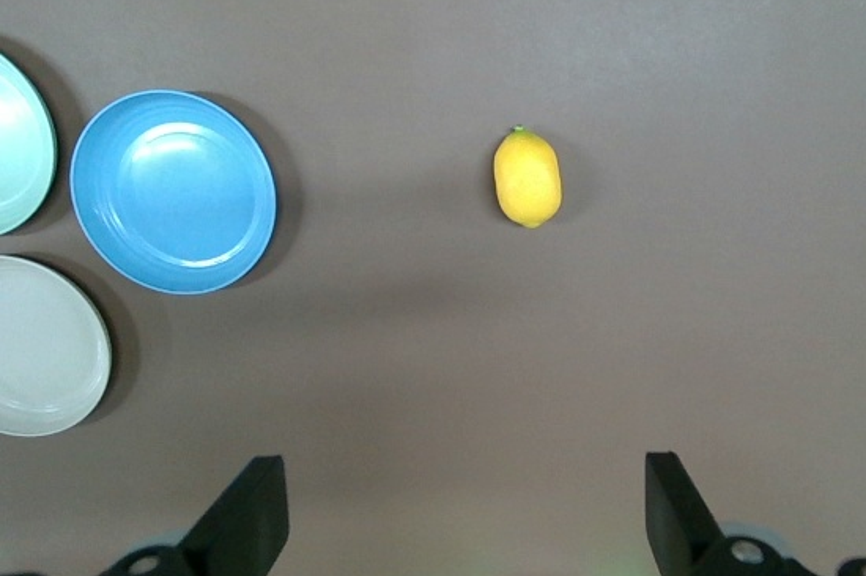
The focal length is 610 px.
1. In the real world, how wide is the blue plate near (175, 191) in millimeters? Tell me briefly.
Just about 194 mm.
